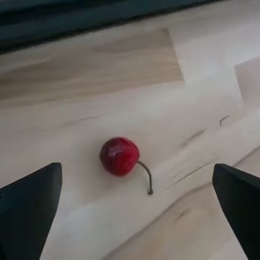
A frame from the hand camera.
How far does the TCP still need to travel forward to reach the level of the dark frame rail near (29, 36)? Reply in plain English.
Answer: The along-axis distance from the fingertips to the dark frame rail near (29, 36) works out to 35 millimeters.
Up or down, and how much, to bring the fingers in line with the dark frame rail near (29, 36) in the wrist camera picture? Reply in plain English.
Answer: For the arm to point straight at the dark frame rail near (29, 36), its up/down shift in the gripper's own frame is 61 millimeters up.
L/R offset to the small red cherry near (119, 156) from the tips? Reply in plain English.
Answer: The lateral shift required before the jaws line up with the small red cherry near (119, 156) is 9 millimeters to the left.
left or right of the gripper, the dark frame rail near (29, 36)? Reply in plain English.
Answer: Relative to my fingers, the dark frame rail near (29, 36) is on my left.
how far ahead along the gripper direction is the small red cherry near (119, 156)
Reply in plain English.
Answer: Projected onto the approach axis, the distance from the fingertips to the small red cherry near (119, 156) comes to 25 millimeters.
